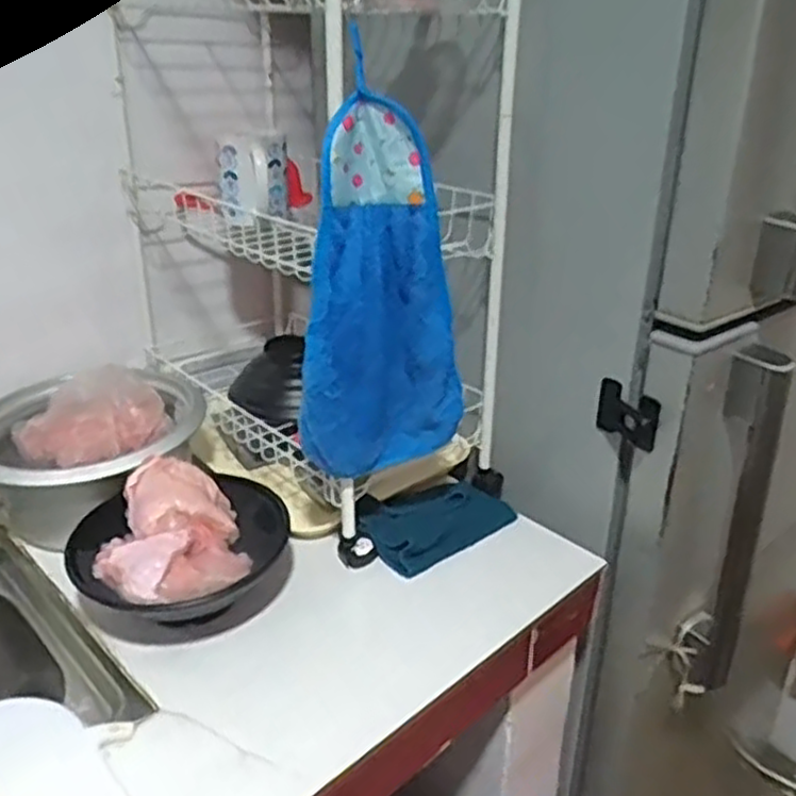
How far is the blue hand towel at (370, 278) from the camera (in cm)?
67.6
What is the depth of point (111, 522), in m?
0.670
